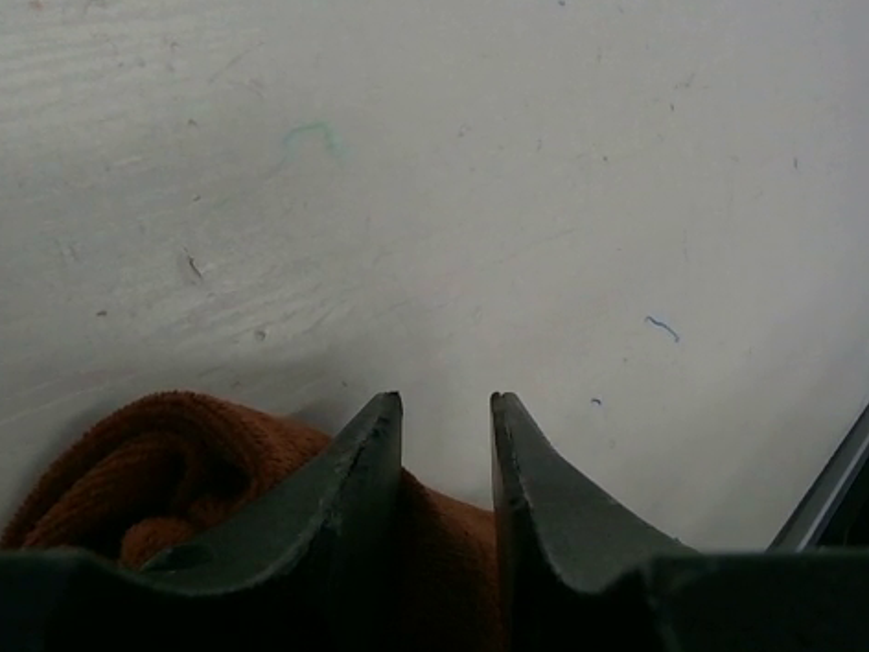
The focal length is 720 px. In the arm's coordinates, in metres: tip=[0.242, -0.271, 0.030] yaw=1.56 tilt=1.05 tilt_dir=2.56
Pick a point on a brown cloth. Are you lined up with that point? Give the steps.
Brown cloth: at (173, 463)
Going straight down, the gripper lands at: (377, 389)
Gap right in the image ≈ -0.054 m
Gap up in the image ≈ -0.004 m
Image right, in the arm's axes = (cos(yaw), sin(yaw)) = (cos(1.56), sin(1.56)) = (0.011, 1.000)
Image up, in the arm's axes = (-sin(yaw), cos(yaw)) = (-1.000, 0.011)
Move = gap right × image right + gap up × image up = -0.054 × (0.011, 1.000) + (-0.004) × (-1.000, 0.011) = (0.003, -0.054) m
Target = tip + move = (0.242, -0.271) + (0.003, -0.054) = (0.245, -0.325) m
Length of the move = √(0.003² + (-0.054)²) = 0.054 m
Lined up (within 0.02 m)? 0.054 ≥ 0.02, so no
